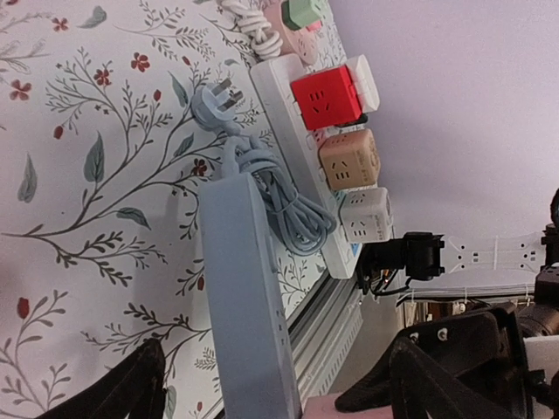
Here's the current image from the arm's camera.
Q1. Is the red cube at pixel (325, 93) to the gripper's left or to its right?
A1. Right

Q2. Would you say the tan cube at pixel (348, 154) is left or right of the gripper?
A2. Right

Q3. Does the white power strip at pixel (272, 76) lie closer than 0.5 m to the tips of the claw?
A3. Yes

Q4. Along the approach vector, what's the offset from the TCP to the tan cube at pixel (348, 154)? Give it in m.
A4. About 0.257 m

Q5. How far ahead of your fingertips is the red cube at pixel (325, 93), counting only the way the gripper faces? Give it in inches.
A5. About 10.0 in

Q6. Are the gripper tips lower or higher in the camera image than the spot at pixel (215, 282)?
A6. Lower

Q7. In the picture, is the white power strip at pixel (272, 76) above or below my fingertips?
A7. Above

